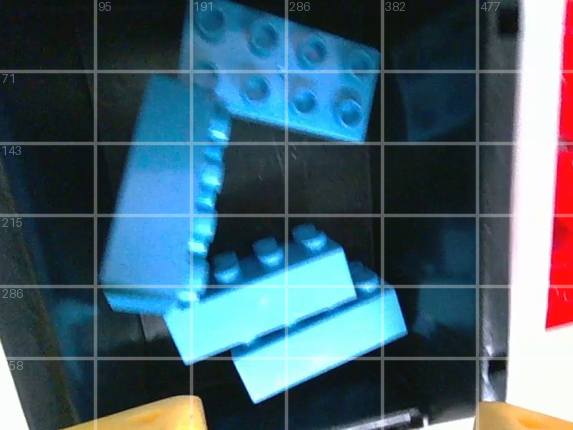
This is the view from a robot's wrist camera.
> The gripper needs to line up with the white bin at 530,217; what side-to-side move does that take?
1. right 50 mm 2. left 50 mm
1
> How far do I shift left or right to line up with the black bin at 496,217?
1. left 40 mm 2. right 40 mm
2
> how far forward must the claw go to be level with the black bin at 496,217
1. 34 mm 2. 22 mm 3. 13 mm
1
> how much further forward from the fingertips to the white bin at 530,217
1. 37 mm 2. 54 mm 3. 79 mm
1
